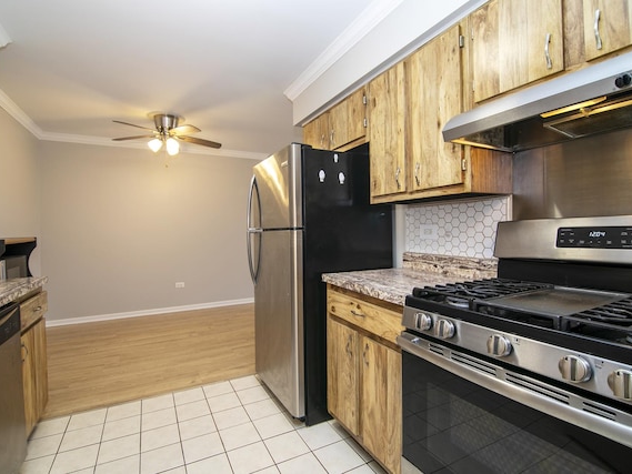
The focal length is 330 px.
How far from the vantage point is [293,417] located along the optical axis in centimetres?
214

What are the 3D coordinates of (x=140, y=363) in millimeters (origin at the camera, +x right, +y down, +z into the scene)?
(-1644, 1184, 3054)

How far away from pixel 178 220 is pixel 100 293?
1429 millimetres

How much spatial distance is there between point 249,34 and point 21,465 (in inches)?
109

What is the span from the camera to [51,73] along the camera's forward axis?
2643 millimetres

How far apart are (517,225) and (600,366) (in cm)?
94

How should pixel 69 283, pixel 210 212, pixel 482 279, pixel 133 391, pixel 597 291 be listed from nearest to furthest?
1. pixel 597 291
2. pixel 482 279
3. pixel 133 391
4. pixel 69 283
5. pixel 210 212

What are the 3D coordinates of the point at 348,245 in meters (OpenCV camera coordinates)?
(0.21, 0.06, 2.17)

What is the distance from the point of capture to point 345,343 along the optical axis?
1.84 m

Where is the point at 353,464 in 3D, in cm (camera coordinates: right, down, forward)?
(19, 118, 172)

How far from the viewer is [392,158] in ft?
6.32

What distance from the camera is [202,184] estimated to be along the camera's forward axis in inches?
200

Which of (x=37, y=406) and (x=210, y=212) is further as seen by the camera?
(x=210, y=212)

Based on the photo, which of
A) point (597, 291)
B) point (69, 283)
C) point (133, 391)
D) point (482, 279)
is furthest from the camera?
point (69, 283)

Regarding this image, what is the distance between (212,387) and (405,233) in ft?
6.20

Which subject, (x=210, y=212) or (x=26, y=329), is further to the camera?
(x=210, y=212)

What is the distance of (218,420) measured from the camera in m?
2.13

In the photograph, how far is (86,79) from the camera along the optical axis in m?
2.74

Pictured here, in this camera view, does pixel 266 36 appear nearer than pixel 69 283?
Yes

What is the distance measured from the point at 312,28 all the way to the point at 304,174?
3.22 ft

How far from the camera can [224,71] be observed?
2677 mm

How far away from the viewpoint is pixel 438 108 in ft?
5.33

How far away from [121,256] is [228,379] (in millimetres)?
2876
